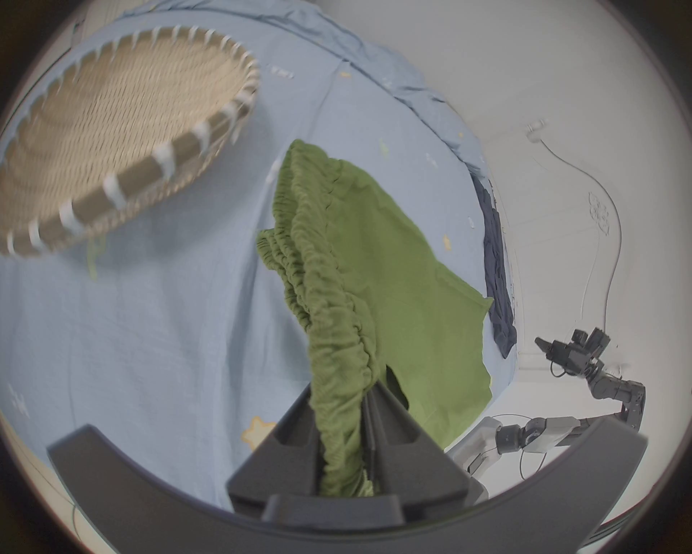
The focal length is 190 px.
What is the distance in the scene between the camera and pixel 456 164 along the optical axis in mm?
565

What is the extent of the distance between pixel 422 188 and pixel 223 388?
0.438 m

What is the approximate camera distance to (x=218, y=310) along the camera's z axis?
0.129 m

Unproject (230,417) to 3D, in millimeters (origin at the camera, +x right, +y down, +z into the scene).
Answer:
(-94, 114, 115)

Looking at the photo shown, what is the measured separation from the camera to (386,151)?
0.301m

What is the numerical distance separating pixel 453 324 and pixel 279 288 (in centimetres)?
29.2

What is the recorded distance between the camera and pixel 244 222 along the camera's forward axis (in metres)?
0.150

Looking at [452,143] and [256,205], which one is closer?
[256,205]

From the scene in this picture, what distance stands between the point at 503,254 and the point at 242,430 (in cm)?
97.2

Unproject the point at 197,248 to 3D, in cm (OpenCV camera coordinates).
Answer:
(-11.9, -2.3, 12.6)

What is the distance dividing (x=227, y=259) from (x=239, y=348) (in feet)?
0.240

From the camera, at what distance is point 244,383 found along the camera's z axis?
5.07 inches

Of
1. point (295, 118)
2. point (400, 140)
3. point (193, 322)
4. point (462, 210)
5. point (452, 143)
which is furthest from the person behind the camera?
point (452, 143)

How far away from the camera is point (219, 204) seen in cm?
13.9

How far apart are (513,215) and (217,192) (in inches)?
50.01

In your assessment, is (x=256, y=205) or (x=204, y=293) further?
(x=256, y=205)

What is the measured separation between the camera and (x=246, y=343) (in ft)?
0.448

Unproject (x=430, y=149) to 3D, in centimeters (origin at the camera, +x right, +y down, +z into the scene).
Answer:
(24.5, -36.6, 44.2)

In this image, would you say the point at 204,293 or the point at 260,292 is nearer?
the point at 204,293

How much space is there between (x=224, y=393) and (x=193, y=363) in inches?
1.34

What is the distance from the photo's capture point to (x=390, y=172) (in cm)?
29.1

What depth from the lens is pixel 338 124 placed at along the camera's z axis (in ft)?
0.803

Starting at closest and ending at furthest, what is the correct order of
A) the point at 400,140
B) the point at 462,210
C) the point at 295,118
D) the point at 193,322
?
the point at 193,322, the point at 295,118, the point at 400,140, the point at 462,210
